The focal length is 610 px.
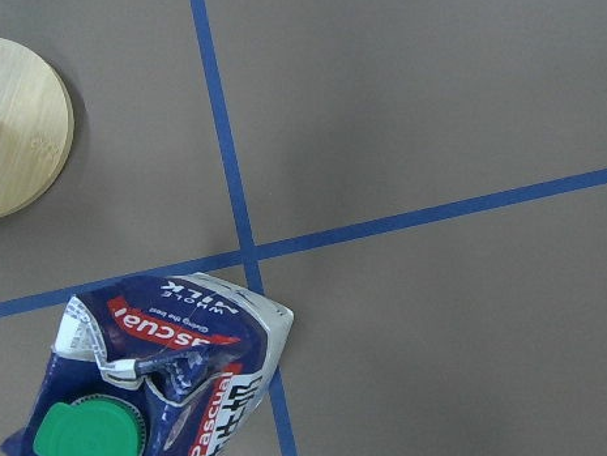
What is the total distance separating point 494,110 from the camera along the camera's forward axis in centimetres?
41.2

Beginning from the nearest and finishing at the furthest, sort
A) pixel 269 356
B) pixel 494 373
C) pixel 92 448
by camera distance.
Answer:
pixel 92 448 → pixel 269 356 → pixel 494 373

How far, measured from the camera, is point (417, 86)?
0.42 meters

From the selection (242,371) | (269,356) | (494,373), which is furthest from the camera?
(494,373)

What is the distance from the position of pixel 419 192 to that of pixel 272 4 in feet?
0.56

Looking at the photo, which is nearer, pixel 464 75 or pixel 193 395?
pixel 193 395

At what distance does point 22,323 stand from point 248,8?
0.877ft

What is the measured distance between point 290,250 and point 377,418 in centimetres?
12.6

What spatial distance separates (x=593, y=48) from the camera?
41.0cm

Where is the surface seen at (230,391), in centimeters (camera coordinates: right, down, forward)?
(-3.3, 7.3, 27.7)

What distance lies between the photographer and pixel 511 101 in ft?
1.35

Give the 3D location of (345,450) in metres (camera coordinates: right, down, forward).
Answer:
(0.028, 0.146, 0.404)

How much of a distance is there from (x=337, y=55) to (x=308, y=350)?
205 millimetres

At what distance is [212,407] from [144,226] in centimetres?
18.6

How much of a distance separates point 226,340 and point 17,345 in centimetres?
23.1

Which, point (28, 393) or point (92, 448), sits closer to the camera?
point (92, 448)

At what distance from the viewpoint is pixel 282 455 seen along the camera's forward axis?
407 millimetres

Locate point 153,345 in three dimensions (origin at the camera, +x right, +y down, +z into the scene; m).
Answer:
(-0.059, 0.047, 0.246)

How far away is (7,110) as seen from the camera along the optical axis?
42.2 cm

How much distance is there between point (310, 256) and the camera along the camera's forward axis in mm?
414

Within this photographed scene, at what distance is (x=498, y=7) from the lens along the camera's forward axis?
417 millimetres

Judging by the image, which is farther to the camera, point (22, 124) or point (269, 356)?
point (22, 124)

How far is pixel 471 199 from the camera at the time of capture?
0.41 metres
